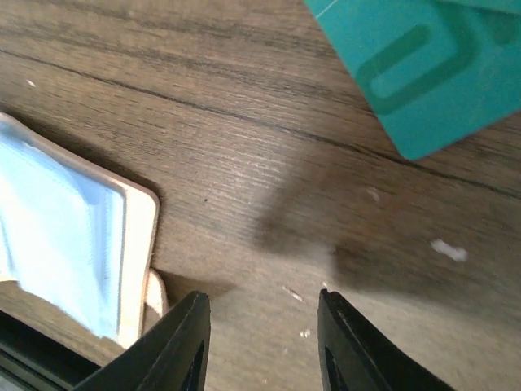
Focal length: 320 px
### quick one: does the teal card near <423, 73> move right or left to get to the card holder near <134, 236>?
left

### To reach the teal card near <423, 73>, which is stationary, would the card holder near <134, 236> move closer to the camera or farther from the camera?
closer

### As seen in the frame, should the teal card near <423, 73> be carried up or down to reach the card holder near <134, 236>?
down

